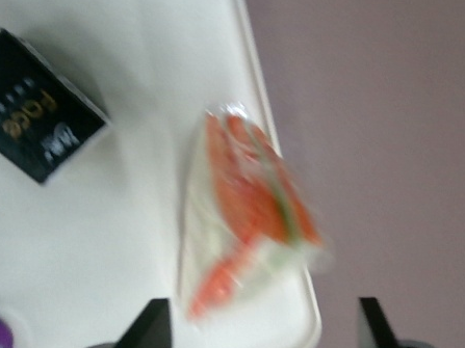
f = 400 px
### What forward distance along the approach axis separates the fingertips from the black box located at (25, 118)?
7.7 cm in the pointing direction.

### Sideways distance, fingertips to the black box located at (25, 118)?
Just about 14.1 cm left.

